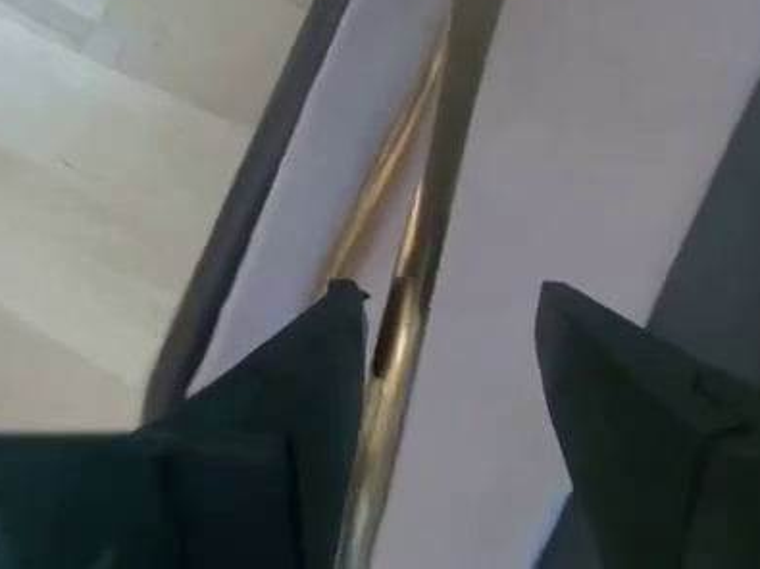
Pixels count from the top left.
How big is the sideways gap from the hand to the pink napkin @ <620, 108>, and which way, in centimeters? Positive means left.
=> -5.9
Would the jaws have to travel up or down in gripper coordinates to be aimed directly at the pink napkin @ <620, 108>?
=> up
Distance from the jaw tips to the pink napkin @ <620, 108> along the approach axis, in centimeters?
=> 8.6
